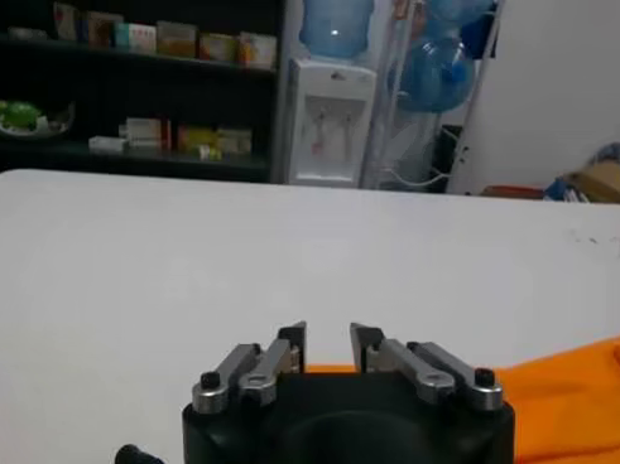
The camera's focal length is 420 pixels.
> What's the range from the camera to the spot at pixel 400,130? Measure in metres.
Approx. 2.00 m.
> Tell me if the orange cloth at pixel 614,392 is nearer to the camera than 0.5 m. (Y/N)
Y.
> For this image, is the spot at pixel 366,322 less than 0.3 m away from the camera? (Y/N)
N.
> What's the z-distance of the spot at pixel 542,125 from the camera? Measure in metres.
Approx. 2.10 m.
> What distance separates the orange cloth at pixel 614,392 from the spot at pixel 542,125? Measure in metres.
Approx. 2.10 m.
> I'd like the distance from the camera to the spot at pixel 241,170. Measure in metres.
Approx. 1.68 m.
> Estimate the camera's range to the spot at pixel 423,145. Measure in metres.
Approx. 2.05 m.
